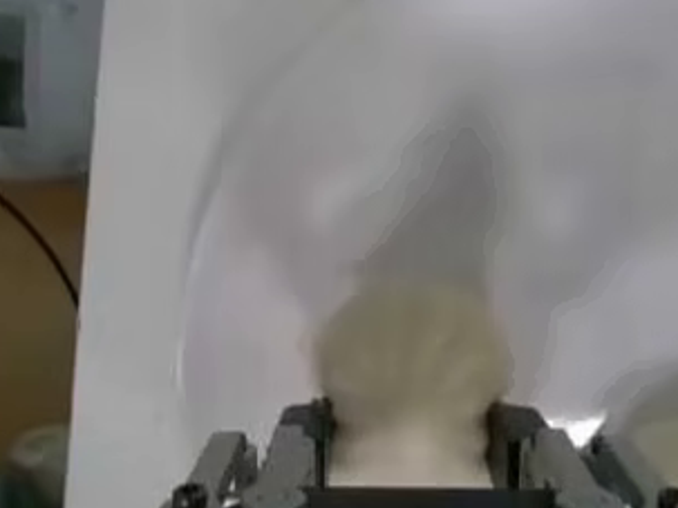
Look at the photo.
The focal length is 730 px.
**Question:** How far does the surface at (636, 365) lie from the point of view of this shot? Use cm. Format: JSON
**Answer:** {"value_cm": 25.8}

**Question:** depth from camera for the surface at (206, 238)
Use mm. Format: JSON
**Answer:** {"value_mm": 251}

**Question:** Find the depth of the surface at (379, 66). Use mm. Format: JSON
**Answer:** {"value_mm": 248}

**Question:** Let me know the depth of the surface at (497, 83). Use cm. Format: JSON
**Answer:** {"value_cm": 25.3}

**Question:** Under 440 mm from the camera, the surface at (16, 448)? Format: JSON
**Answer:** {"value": false}

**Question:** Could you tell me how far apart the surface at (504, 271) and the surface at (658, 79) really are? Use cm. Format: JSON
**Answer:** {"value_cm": 8.6}

